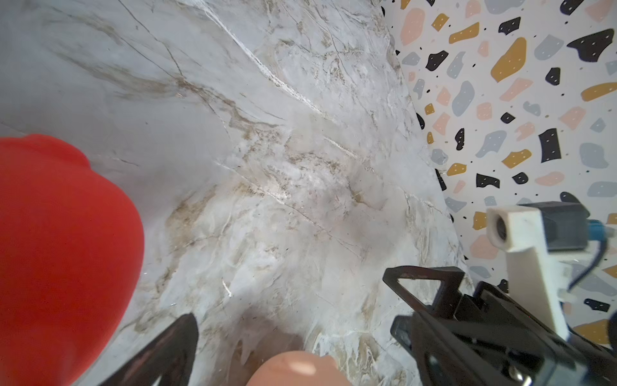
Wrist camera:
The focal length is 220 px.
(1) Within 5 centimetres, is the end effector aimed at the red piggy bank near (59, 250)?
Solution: No
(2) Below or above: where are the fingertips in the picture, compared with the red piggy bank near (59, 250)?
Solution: Below
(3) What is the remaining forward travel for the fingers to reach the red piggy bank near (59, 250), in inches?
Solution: 0.3
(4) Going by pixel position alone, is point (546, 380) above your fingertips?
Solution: No
